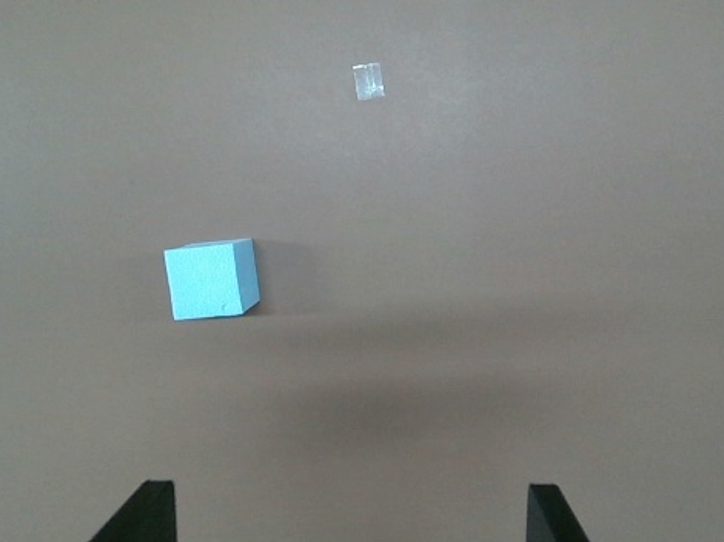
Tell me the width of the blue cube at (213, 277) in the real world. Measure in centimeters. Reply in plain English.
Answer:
It's about 7.7 cm across.
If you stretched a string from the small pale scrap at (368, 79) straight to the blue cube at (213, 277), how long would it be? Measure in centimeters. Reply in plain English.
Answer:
About 21.9 cm.
